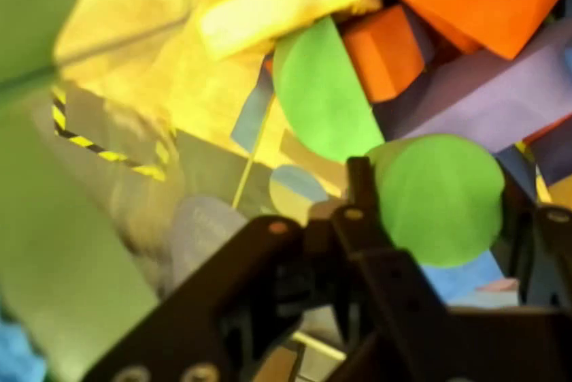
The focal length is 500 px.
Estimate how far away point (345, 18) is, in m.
0.23
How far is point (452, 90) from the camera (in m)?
0.24
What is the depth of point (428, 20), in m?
0.24
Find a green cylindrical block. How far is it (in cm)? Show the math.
Pixel: (442, 205)
Edge pixels: (427, 135), (458, 265)
Size in the image = sqrt((458 - 427)^2 + (265 - 135)^2) = 134 px
Actual size: about 3.8 cm
Distance = focal length * actual size / size in the image = 500 * 3.8 / 134 = 14.2 cm
